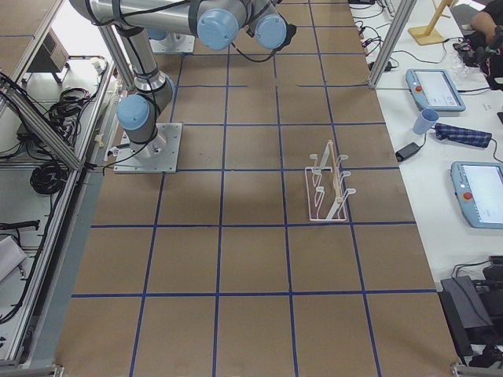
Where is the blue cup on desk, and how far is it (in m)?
(428, 117), 1.309 m
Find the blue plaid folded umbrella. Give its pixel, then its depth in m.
(443, 131), 1.329 m
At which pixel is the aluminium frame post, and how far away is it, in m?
(400, 21), 1.125 m
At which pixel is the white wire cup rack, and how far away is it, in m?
(326, 196), 1.115 m
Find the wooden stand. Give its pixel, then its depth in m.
(427, 34), 1.710 m
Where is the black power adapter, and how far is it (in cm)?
(403, 153), 128.2 cm
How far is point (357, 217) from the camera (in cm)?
107.5
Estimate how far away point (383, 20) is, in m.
1.81
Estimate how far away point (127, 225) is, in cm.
106.1
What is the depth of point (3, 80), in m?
1.37
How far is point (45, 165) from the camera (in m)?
1.95
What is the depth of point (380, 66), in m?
1.31
